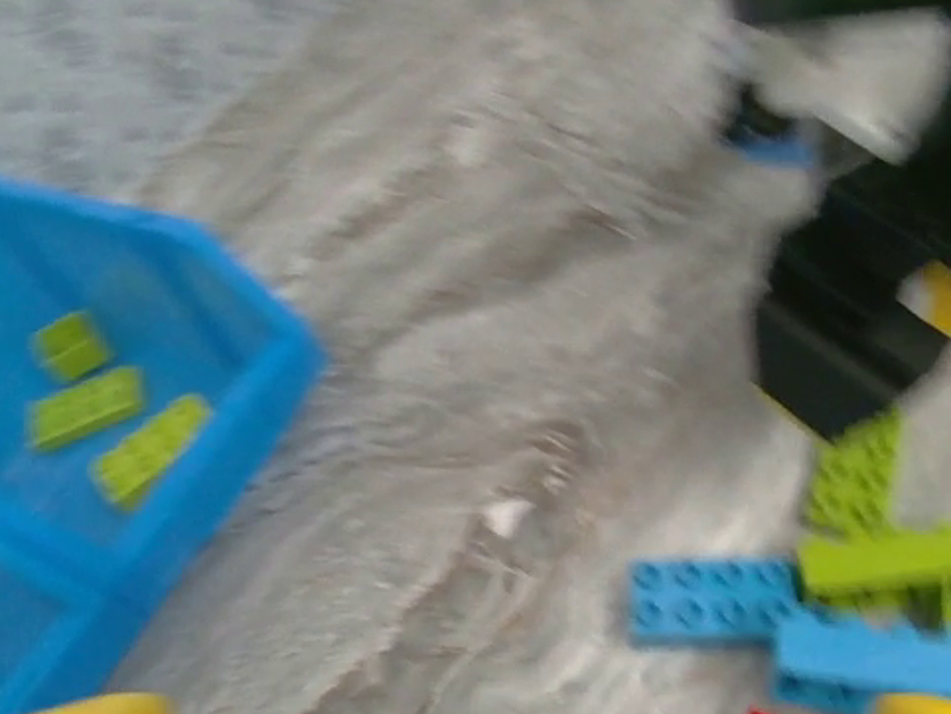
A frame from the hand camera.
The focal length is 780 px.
Along the camera's viewing axis, the blue lego near (x=683, y=600) is 11.9 inches out.
The width of the blue lego near (x=683, y=600) is 1.3 inches.
Lengthwise, the blue lego near (x=683, y=600) comes in at around 2.5 inches.
